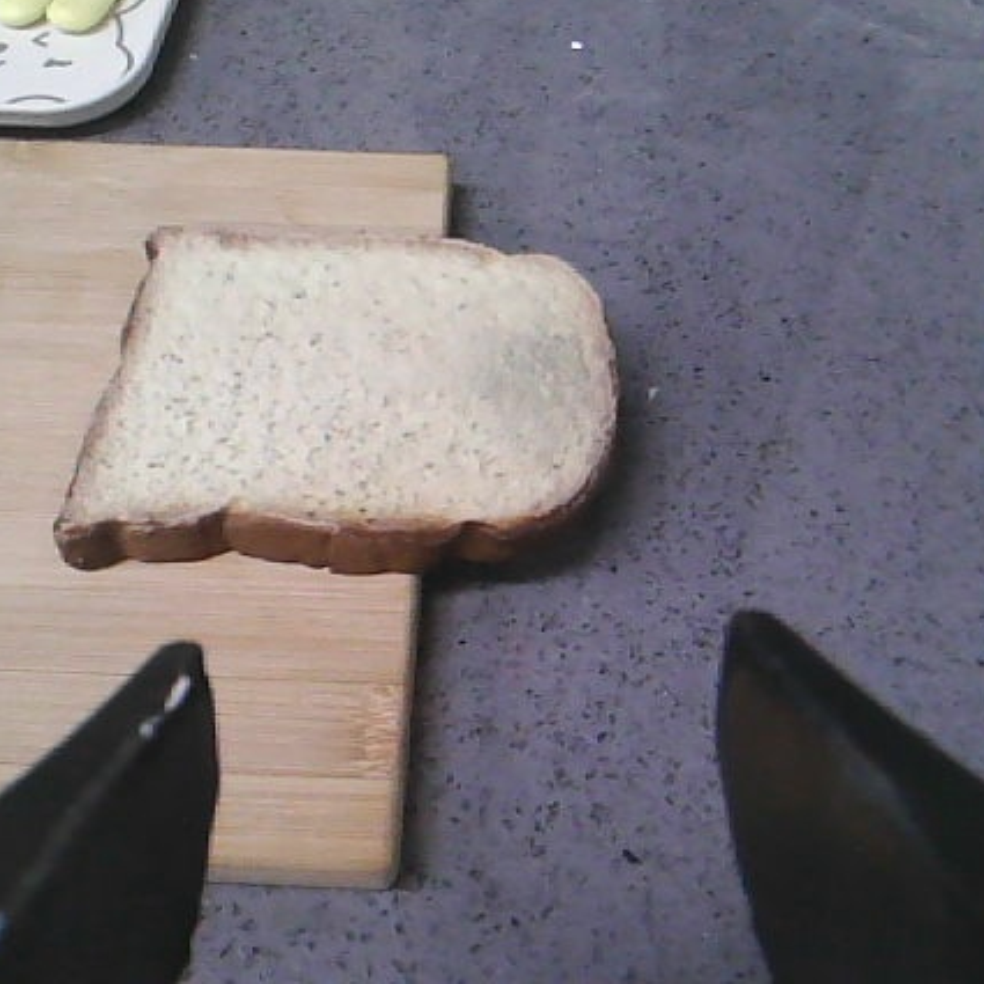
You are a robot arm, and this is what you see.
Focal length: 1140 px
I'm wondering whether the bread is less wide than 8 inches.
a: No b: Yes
b: Yes
